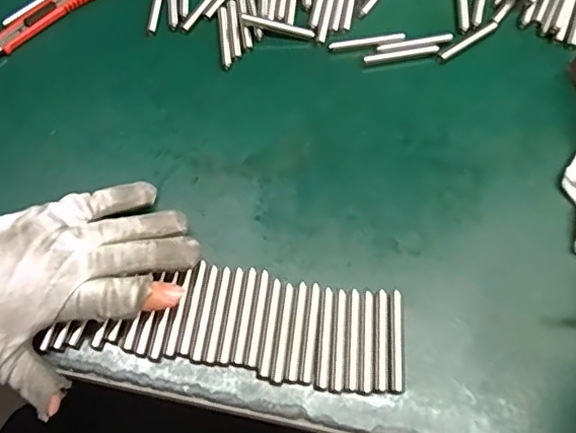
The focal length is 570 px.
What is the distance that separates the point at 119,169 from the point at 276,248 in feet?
0.406

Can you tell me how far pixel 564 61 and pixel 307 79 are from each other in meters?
0.195

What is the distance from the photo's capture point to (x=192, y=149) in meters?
0.396

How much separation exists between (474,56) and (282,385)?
0.288 m

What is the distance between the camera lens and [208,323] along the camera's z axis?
1.126 feet

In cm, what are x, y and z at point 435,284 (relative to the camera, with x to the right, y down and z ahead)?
(9.0, 4.1, 37.9)

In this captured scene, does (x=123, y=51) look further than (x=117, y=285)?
Yes

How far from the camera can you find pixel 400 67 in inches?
17.50

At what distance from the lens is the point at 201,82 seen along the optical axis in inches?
16.78

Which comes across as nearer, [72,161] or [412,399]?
[412,399]

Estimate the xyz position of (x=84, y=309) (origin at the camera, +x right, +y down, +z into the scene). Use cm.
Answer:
(-11.5, 5.3, 31.3)

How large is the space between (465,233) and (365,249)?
0.067 metres

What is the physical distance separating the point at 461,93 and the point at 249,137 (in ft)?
0.531

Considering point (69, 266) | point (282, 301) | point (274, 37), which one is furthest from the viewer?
point (274, 37)

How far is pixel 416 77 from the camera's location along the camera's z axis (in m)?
0.442

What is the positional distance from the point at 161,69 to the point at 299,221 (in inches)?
6.40

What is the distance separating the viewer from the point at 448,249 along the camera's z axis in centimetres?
38.9

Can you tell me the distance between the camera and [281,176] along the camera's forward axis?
1.301 ft

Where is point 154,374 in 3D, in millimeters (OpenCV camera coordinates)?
(-79, 92, 333)

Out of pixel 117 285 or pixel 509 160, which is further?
pixel 509 160

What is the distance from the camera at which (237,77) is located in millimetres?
431

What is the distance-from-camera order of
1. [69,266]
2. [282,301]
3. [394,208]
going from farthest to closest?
1. [394,208]
2. [282,301]
3. [69,266]

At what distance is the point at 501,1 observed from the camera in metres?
0.478
